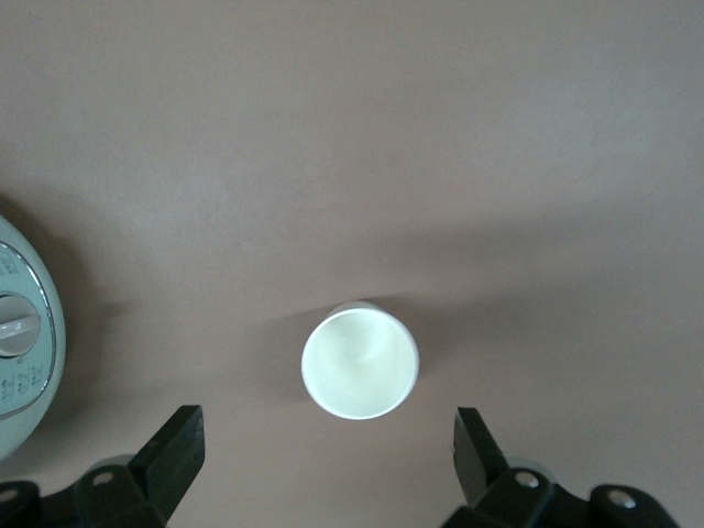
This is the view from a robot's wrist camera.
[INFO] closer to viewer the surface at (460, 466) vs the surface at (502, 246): surface at (460, 466)
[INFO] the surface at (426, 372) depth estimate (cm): 37.0
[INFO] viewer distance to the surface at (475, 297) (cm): 36.4
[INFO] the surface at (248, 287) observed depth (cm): 35.8
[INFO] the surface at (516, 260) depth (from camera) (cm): 36.1
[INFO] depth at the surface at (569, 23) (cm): 34.2
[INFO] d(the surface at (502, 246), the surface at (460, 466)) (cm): 25.1
